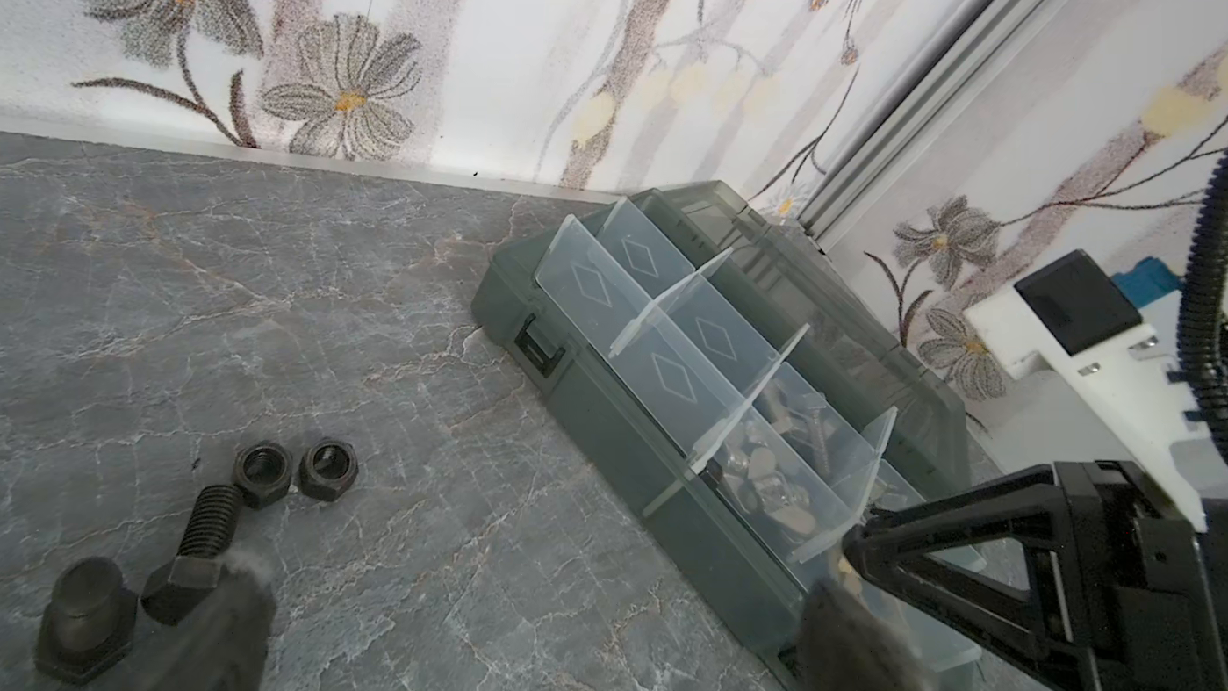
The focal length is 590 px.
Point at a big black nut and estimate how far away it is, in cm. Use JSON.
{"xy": [85, 636], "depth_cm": 16.5}
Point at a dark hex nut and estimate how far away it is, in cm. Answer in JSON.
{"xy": [261, 478], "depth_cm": 23.3}
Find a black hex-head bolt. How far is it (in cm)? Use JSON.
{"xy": [178, 585], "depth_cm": 18.3}
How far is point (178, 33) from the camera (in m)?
0.34
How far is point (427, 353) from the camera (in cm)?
31.9
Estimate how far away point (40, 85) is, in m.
0.32
